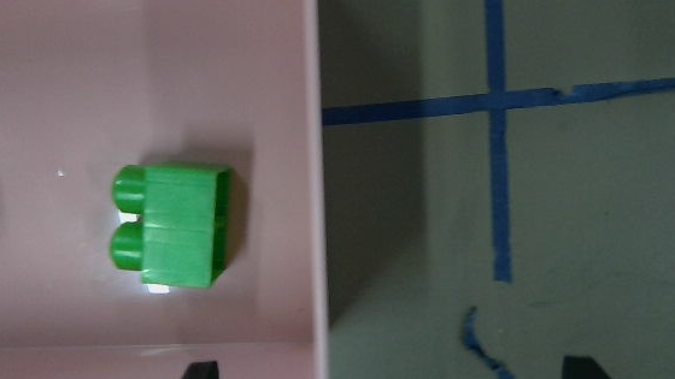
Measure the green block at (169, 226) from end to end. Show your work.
True size ≈ 6.4 cm
Edges: (167, 284), (172, 165)
Size in the image = √((172 - 167)² + (284 - 165)²) = 119 px
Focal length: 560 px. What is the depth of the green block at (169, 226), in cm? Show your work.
Distance from the camera = focal length · true size / size in the image = 560 · 6.4 / 119 = 30.1 cm
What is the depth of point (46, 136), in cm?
32.5
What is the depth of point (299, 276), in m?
0.328
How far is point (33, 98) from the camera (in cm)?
32.3
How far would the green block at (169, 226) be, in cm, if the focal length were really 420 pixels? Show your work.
Distance from the camera = focal length · true size / size in the image = 420 · 6.4 / 119 = 22.6 cm
